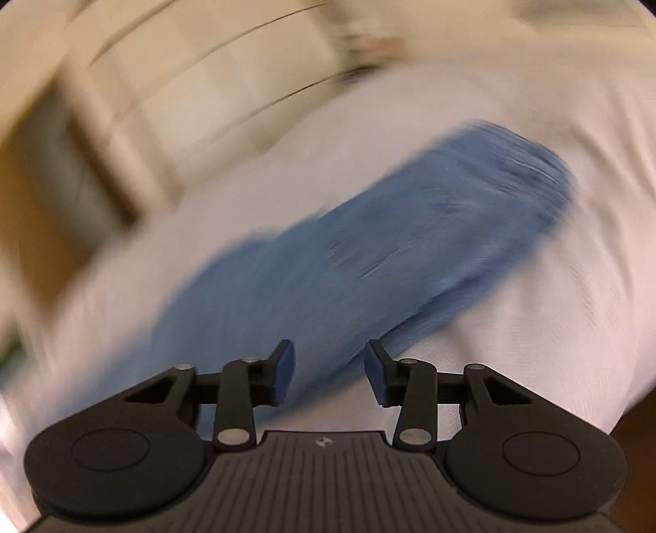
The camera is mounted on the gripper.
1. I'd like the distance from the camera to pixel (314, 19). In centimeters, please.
171.1 cm.
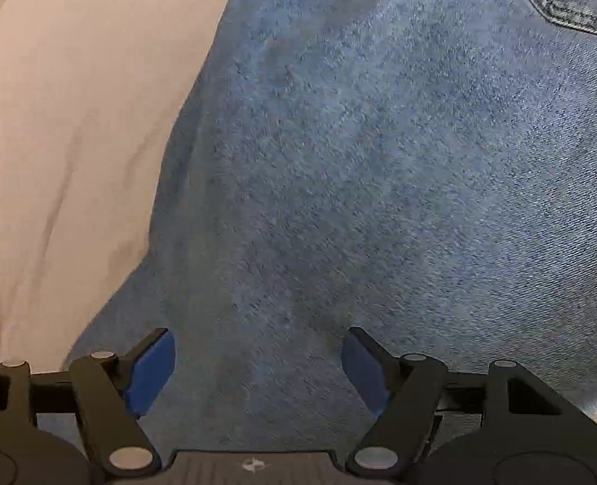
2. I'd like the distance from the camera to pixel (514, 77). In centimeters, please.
14.6 cm.
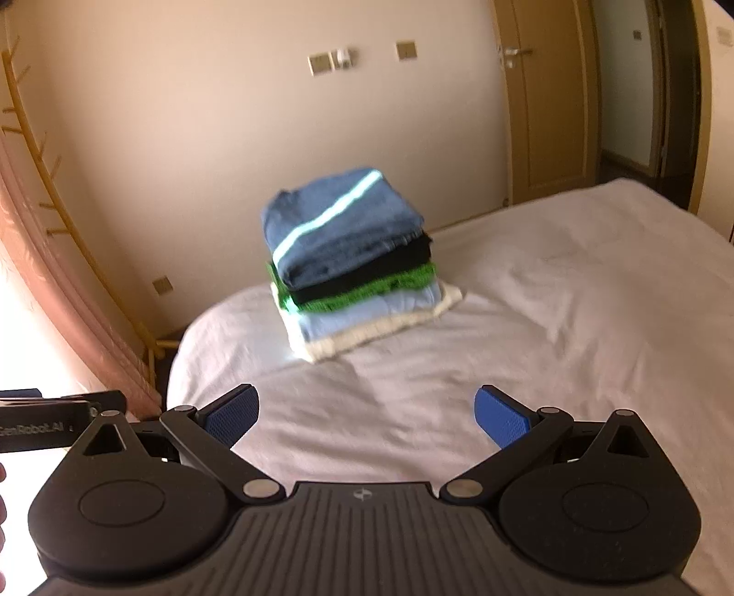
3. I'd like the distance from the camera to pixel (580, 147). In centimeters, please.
160.9 cm.
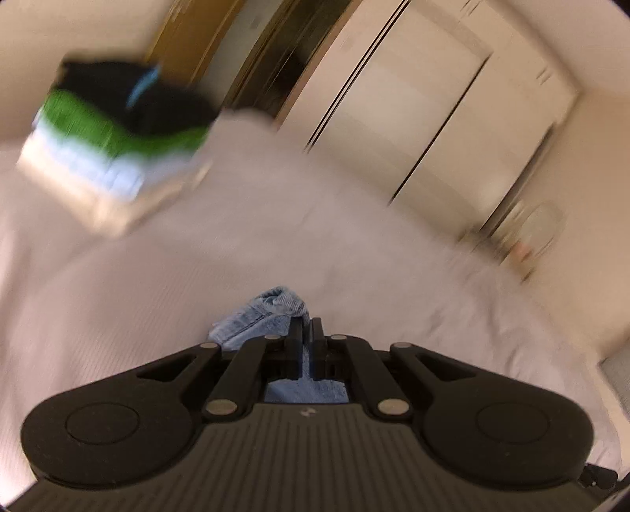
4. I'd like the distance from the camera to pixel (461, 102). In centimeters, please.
185.4 cm.
